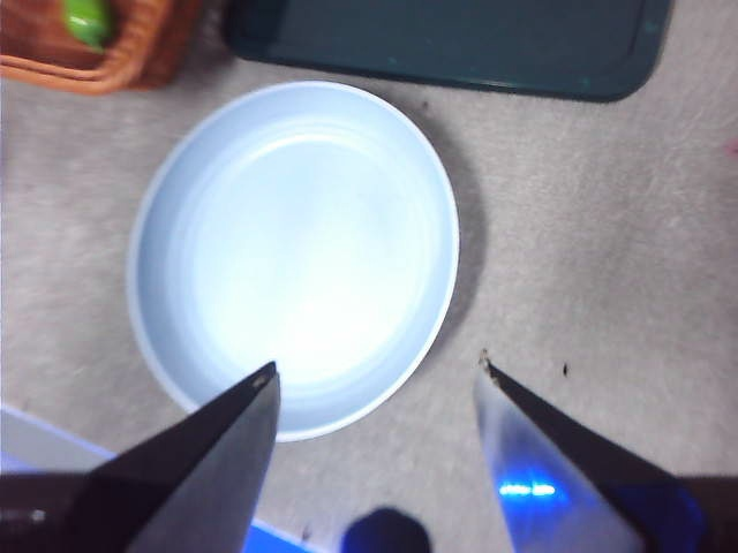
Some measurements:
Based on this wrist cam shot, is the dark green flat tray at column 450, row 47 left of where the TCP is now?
no
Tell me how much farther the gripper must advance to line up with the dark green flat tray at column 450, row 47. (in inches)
About 8.7 inches.
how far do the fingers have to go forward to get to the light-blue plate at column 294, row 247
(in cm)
About 19.4 centimetres.
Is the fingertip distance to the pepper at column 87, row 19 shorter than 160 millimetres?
no
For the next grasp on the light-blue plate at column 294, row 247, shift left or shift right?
Looks like left.
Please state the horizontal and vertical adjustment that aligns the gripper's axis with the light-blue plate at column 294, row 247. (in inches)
It's 2.0 inches left and 1.0 inches down.
